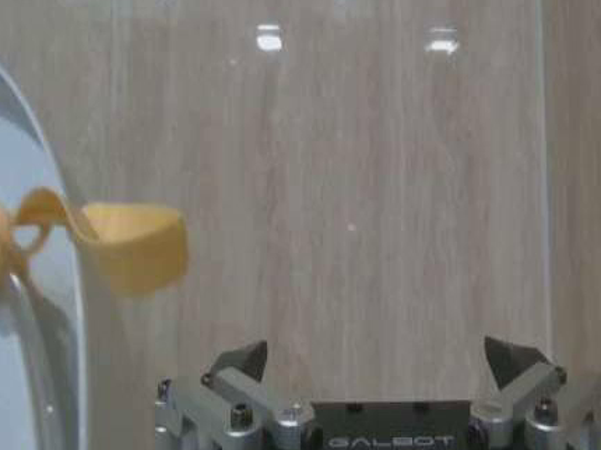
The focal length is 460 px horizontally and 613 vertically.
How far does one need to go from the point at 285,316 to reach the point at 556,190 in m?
0.343

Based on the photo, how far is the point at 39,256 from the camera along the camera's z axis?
0.204m

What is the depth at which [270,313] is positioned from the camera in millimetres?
562

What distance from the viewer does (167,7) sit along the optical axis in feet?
1.983

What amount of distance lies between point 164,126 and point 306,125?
17.8 cm

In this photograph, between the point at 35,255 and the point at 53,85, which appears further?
the point at 53,85

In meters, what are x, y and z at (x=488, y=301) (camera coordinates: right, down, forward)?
(0.226, 0.068, 0.523)

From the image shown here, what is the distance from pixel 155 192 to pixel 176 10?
7.11 inches

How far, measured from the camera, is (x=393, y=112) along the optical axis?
1.825ft

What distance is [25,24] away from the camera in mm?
627

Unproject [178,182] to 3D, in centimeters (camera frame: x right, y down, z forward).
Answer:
(-14.9, -4.0, 58.8)

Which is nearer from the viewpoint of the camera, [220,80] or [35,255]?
[35,255]

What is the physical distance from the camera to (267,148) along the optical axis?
1.887ft

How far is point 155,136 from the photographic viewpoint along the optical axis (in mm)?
593

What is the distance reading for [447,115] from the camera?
1.792 ft

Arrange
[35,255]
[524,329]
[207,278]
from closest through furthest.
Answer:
[35,255] → [524,329] → [207,278]

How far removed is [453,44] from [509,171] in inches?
5.47

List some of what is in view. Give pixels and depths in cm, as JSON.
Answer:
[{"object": "strap", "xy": [119, 242], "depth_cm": 18.9}]
